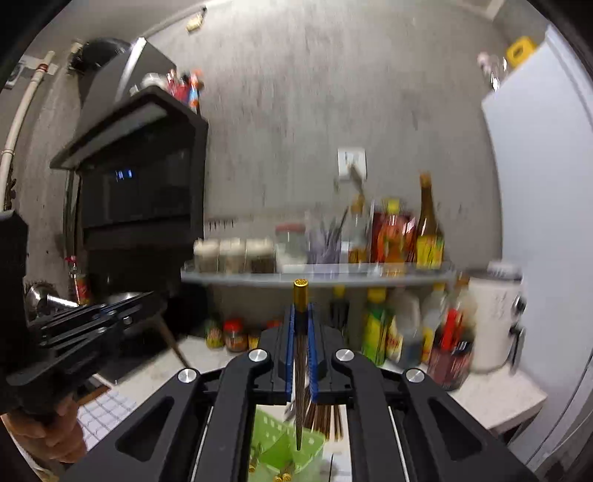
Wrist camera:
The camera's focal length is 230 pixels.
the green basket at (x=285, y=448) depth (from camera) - 259 millimetres.
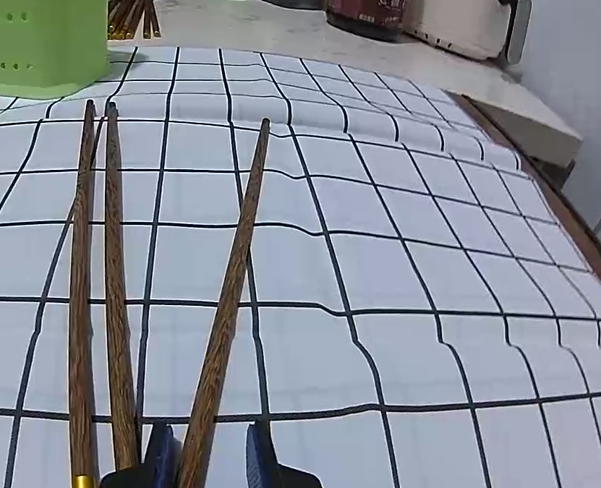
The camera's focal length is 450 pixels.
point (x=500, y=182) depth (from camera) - 310 millimetres.
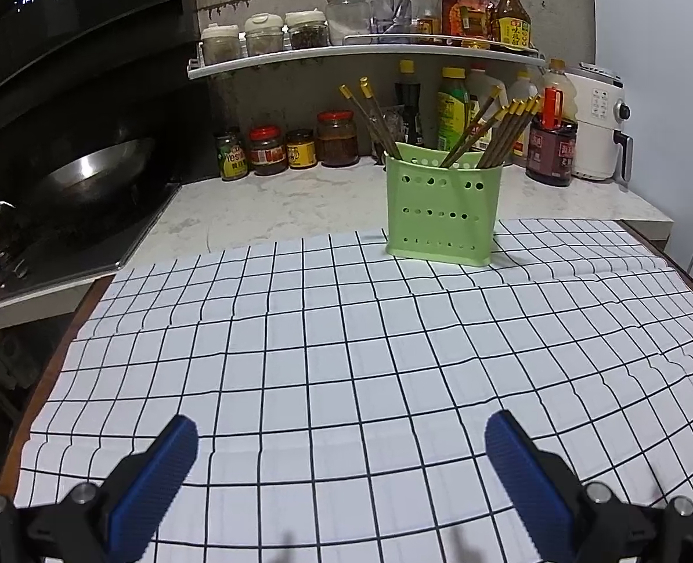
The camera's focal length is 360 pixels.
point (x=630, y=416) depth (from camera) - 232 millimetres.
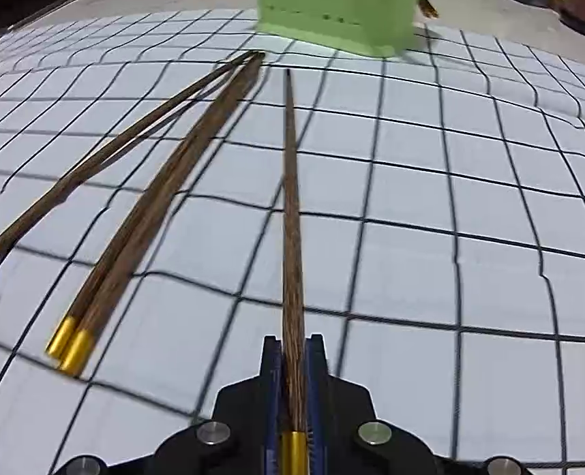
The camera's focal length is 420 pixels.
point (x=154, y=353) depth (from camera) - 133 millimetres.
